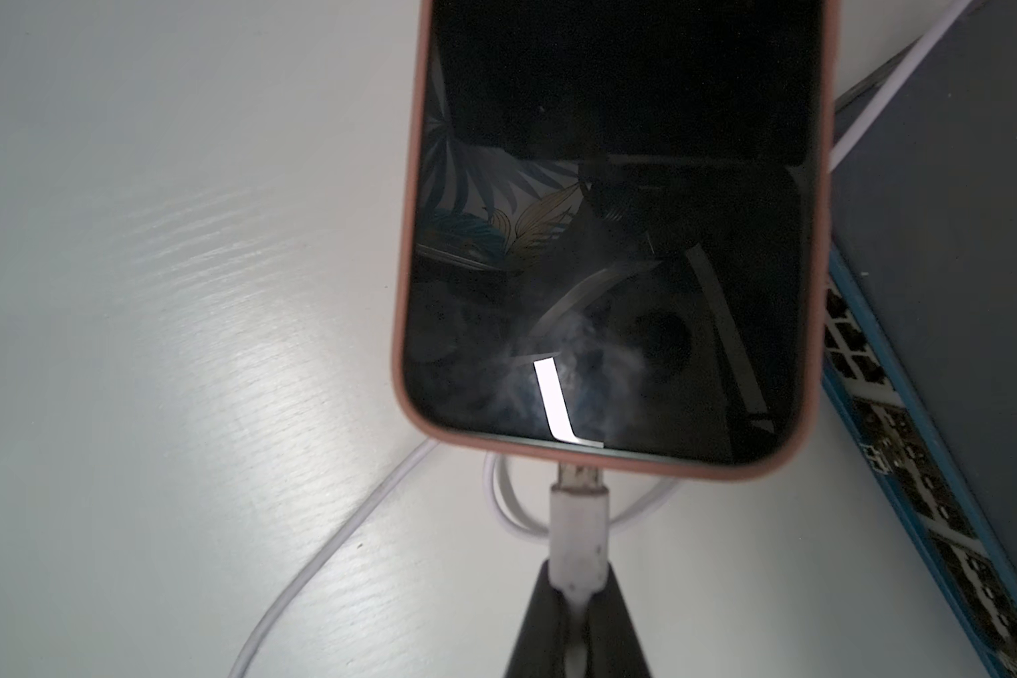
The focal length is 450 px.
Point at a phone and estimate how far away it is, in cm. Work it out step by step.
Position in the image: (608, 208)
Edge pixels: (407, 181), (827, 208)
Span in pixels = √((827 - 407)² + (208 - 181)²) = 421 px
True span ≈ 7.3 cm
Distance = focal length × true span / span in pixels = 450 × 7.3 / 421 = 7.8 cm
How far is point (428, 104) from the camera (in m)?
0.082
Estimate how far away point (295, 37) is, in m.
0.158
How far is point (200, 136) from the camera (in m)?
0.153
